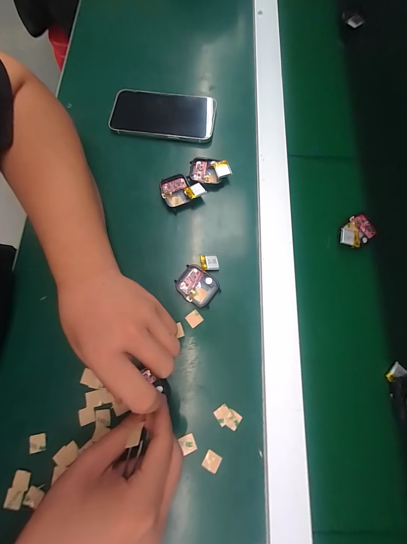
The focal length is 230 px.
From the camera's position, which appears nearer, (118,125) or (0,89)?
(0,89)

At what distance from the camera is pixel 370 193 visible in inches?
57.69

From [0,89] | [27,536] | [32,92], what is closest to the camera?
[27,536]

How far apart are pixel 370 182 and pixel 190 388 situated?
1690 millimetres

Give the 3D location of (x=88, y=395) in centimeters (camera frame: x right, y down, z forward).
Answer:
(-12.2, 12.7, 25.8)

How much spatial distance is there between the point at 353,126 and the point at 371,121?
80 millimetres

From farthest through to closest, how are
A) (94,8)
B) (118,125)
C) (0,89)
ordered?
(94,8)
(118,125)
(0,89)

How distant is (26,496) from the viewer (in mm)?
245

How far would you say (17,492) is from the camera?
245mm

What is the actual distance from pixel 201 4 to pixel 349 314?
117.0cm

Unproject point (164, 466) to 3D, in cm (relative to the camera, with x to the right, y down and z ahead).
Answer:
(-3.1, 14.7, 19.5)

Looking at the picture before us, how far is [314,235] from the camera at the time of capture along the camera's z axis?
3.150 feet

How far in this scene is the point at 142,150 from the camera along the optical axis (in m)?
0.304

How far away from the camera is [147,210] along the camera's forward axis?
0.949ft

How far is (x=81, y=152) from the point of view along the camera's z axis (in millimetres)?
261

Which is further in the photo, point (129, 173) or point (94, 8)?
point (94, 8)

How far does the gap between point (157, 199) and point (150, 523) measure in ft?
0.948

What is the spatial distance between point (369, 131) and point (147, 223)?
1511 mm

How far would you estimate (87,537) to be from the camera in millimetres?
163

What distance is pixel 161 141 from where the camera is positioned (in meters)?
0.306

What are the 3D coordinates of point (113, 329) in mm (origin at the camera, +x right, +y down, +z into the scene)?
(-72, 44, 189)

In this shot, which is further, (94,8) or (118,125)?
(94,8)

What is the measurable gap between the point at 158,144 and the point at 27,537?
380mm
